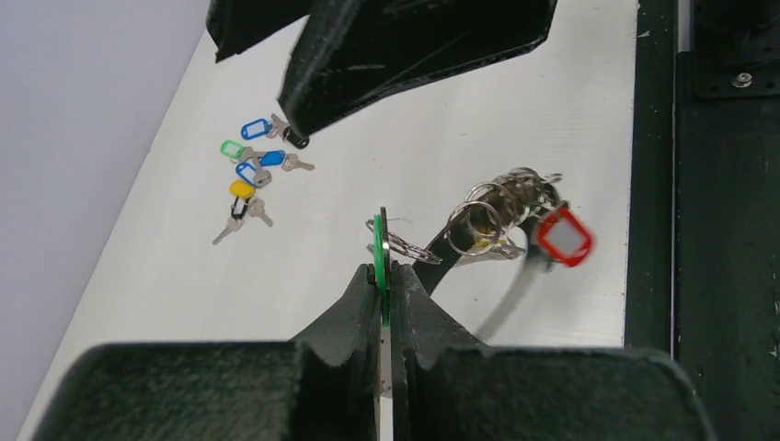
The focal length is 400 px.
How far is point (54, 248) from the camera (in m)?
0.548
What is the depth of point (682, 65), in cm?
39.6
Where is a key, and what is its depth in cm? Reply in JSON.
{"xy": [291, 164], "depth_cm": 53.1}
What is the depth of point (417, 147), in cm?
47.1
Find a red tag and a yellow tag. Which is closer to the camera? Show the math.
Red tag: at (572, 243), depth ≈ 36.2 cm
Yellow tag: at (242, 190), depth ≈ 54.1 cm
Compare the depths: 36.2 < 54.1
Closer to the camera: red tag
